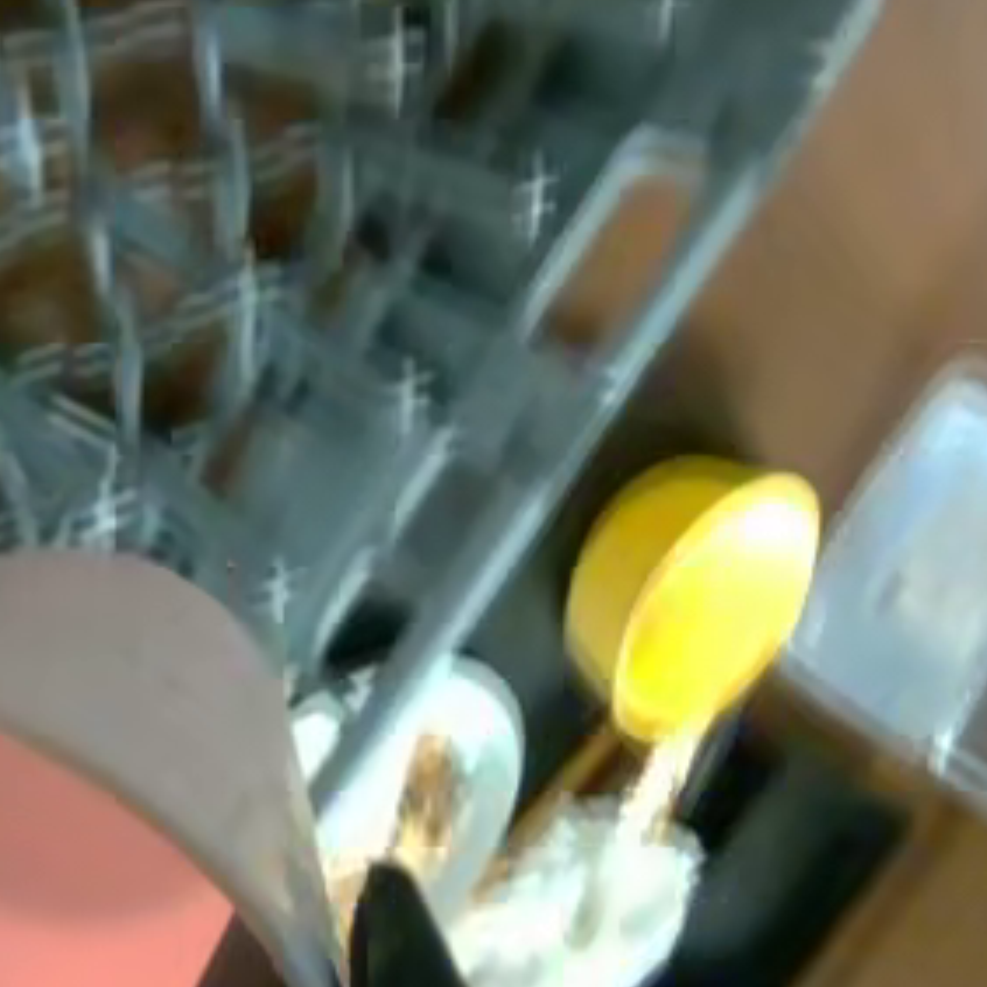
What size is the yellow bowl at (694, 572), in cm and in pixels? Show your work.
Real size ≈ 12.6 cm
Edges: (651, 739), (720, 461)
Size in pixels = √((720 − 651)² + (739 − 461)²) = 286 px
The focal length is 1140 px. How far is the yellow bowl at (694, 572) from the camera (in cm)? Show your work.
Depth = focal length × real size / size in pixels = 1140 × 12.6 / 286 = 50.2 cm
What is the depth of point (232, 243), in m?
0.313
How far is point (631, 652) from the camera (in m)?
0.490
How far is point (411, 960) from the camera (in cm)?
7.5
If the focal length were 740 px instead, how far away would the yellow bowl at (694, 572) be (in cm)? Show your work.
Depth = focal length × real size / size in pixels = 740 × 12.6 / 286 = 32.6 cm
